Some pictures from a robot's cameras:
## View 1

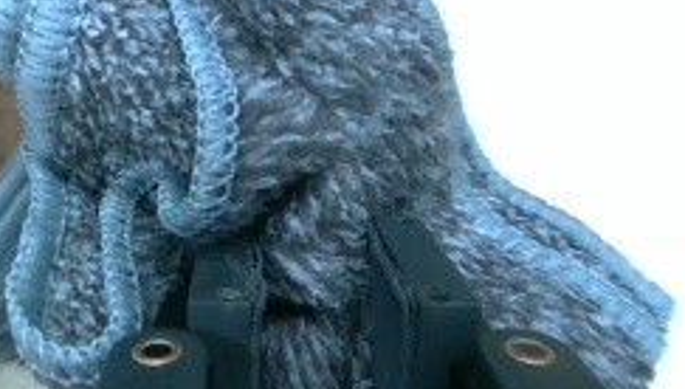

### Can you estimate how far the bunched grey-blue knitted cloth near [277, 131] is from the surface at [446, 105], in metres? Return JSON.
{"result_m": 0.029}

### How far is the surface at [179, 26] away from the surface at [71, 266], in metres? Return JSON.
{"result_m": 0.039}

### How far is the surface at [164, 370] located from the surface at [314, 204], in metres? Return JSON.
{"result_m": 0.036}

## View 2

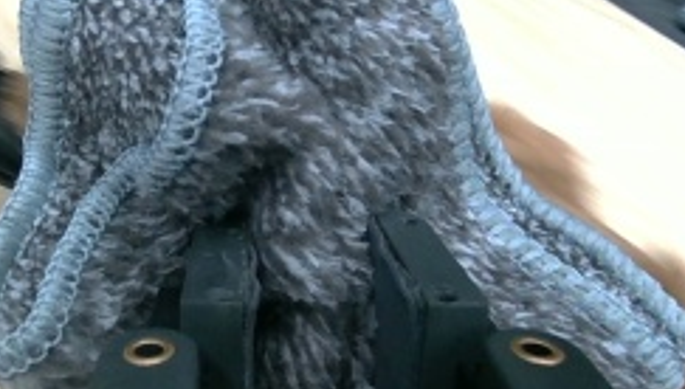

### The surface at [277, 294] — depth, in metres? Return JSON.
{"result_m": 0.093}

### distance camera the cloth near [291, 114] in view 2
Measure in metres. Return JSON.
{"result_m": 0.094}

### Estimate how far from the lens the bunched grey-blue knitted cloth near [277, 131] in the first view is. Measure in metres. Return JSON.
{"result_m": 0.087}

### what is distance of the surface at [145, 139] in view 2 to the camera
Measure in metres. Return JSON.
{"result_m": 0.093}

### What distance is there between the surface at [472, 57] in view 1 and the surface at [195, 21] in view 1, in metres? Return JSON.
{"result_m": 0.098}

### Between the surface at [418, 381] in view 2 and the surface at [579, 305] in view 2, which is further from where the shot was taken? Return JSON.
{"result": "surface at [579, 305] in view 2"}

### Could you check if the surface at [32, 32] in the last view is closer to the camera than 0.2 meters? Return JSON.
{"result": true}

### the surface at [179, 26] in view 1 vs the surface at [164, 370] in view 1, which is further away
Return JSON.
{"result": "surface at [179, 26] in view 1"}

